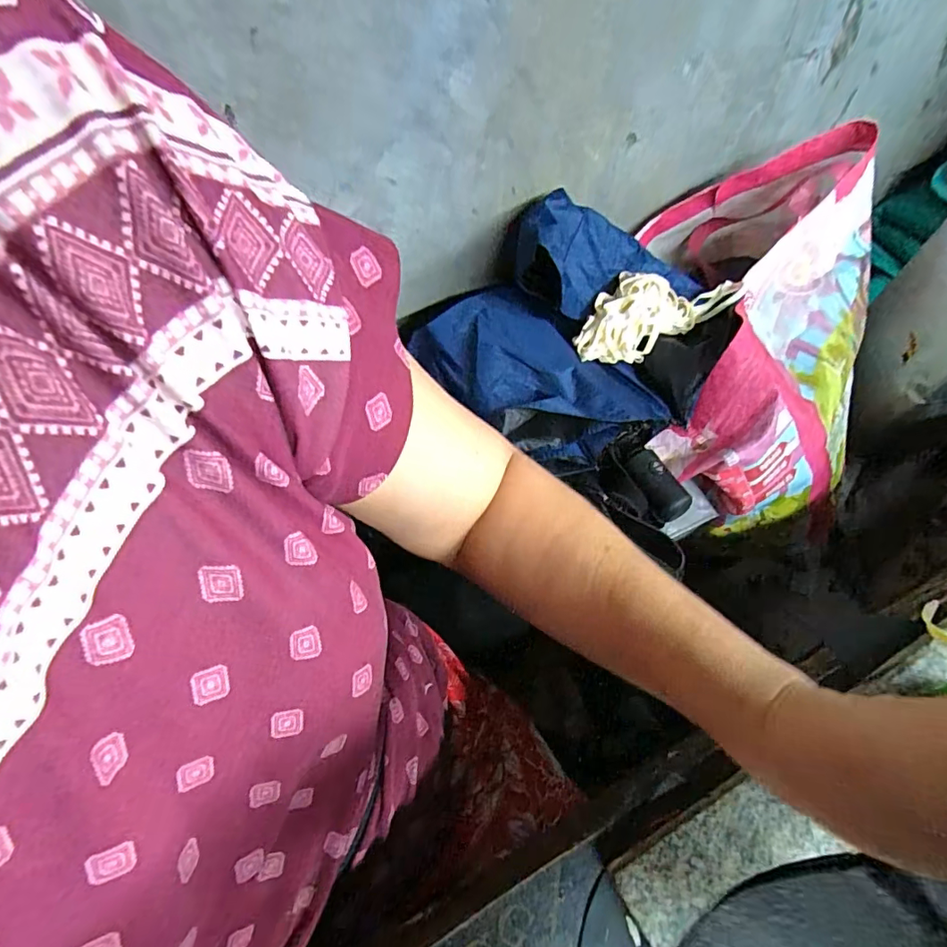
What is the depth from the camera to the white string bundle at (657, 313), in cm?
47.2
